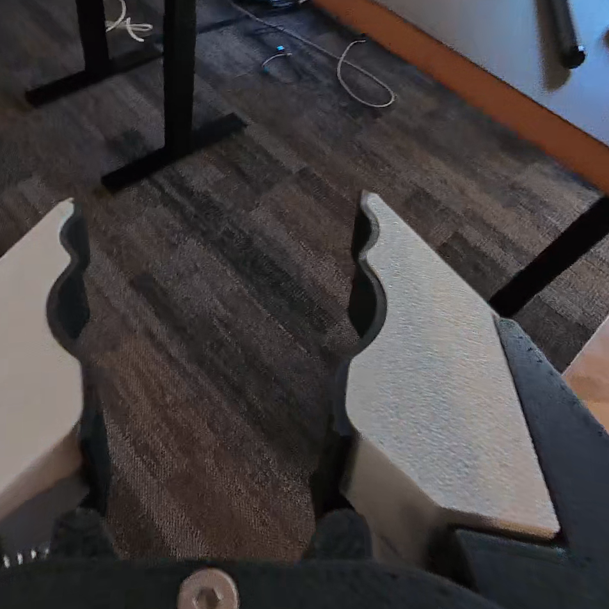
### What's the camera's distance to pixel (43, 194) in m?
That's 1.48 m.

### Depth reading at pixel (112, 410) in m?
Its depth is about 1.24 m.

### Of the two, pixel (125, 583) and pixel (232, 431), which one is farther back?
Pixel (232, 431) sits farther back.

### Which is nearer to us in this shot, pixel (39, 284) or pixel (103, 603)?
Pixel (103, 603), I think.

